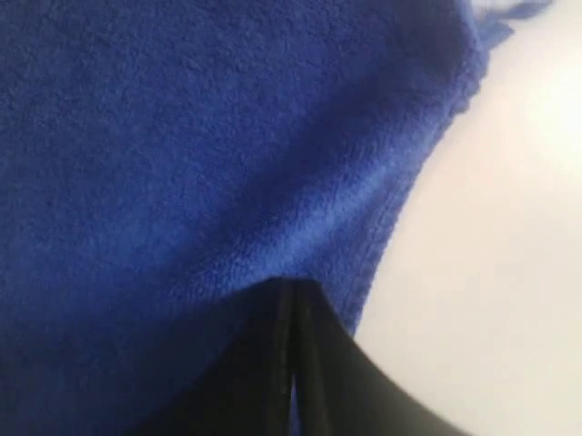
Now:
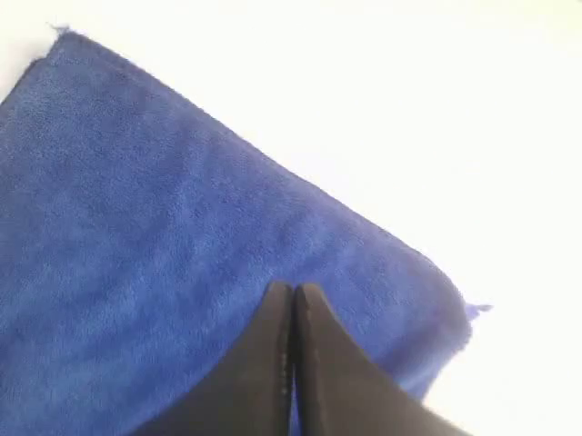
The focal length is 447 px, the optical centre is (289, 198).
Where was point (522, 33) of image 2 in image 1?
out of view
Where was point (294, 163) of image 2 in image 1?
out of view
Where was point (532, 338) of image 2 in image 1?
out of view
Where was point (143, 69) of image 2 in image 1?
out of view
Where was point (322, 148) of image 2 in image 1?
out of view
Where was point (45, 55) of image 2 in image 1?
out of view
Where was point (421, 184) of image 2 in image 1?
out of view
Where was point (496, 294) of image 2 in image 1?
out of view
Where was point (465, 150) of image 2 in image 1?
out of view
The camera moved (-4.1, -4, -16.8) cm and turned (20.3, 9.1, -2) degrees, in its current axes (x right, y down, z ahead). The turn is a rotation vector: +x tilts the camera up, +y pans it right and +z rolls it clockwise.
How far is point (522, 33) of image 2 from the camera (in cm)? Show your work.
In image 1: out of view, so can't triangulate
Depth ~ 33.3 cm
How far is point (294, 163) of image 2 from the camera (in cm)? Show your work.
In image 1: out of view, so can't triangulate
Depth ~ 27.6 cm
